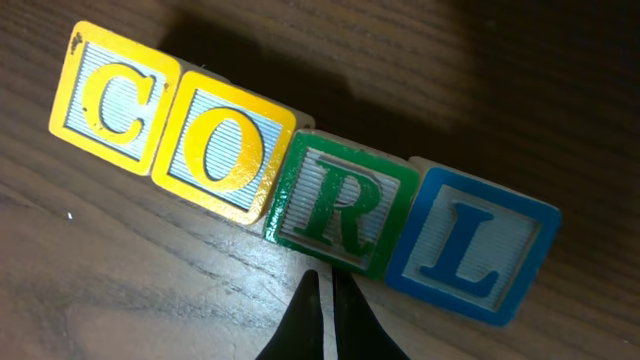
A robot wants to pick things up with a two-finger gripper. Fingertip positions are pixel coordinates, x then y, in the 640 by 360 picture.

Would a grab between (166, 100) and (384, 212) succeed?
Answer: No

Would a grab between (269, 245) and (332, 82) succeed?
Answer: Yes

